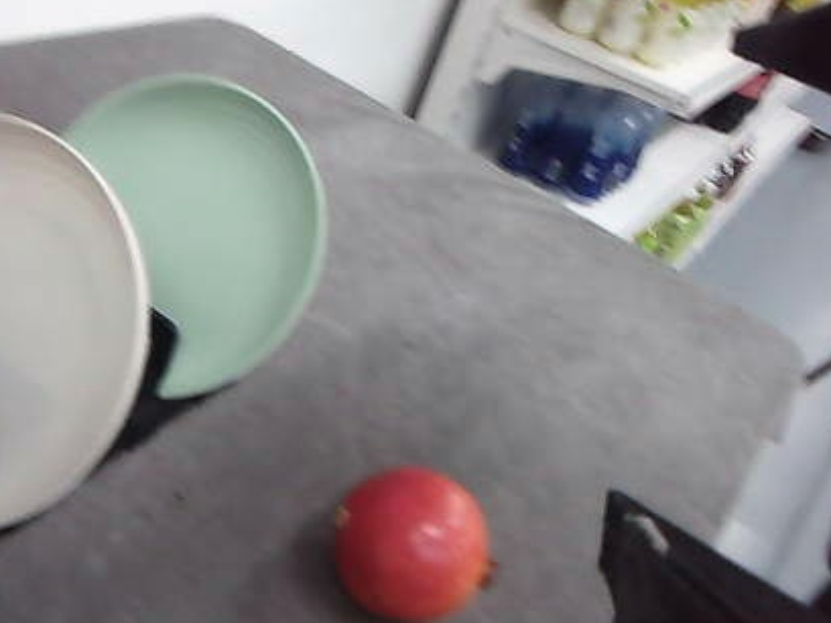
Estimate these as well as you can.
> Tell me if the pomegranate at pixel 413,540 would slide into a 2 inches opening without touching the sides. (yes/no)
no
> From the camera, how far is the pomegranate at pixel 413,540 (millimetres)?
470
